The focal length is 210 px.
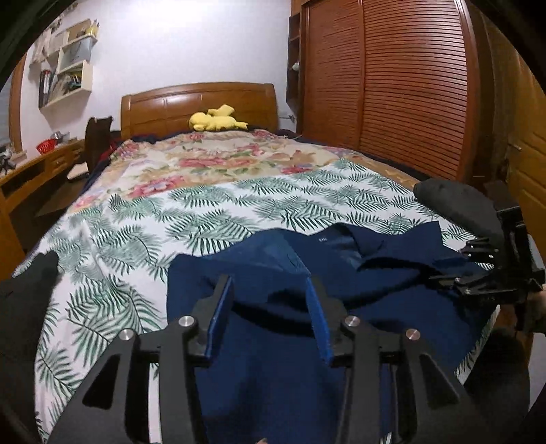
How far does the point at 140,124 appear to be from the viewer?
4.519 ft

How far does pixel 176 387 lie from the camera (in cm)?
4.4

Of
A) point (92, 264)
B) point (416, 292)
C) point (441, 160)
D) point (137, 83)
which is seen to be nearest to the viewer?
point (416, 292)

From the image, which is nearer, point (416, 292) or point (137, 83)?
point (416, 292)

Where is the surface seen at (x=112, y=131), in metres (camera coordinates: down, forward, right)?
(-0.849, 1.320, -1.407)

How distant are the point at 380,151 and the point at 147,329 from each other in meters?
1.237

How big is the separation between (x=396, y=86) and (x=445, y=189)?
0.720 meters

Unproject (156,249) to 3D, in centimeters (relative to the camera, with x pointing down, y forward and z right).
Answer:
(4.1, 35.0, -21.4)

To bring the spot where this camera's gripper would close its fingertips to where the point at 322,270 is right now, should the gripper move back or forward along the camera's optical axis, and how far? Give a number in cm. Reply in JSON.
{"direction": "forward", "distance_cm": 15.3}

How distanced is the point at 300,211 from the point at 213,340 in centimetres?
44.1

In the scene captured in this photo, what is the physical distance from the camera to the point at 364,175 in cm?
69.9

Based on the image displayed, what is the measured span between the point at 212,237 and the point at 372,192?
1.618ft

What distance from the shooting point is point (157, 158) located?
3.395 feet

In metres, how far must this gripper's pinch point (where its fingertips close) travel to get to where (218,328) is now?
0.055

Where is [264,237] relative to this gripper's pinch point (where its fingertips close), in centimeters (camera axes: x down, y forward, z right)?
(-1.7, 22.8, -1.1)

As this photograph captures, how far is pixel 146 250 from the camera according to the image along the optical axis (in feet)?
1.122

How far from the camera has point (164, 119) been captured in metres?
1.448

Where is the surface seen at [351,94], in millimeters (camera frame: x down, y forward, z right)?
(-843, 1071, 511)

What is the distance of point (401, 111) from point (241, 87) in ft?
4.754

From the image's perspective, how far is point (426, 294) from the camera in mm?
209

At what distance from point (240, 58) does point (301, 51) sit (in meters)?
0.611

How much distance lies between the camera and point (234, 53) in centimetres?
147.6

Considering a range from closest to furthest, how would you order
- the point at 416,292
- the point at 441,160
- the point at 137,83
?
the point at 416,292, the point at 441,160, the point at 137,83

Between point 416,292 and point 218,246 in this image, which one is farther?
point 218,246

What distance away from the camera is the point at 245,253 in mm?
325

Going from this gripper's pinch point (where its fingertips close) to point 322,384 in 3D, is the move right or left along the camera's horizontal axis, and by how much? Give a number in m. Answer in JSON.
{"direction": "right", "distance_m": 0.044}

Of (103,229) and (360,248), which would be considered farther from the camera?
(103,229)
